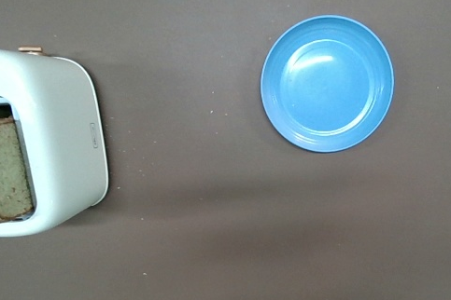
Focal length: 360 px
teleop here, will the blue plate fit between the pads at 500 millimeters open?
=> yes
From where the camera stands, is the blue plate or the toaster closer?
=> the toaster
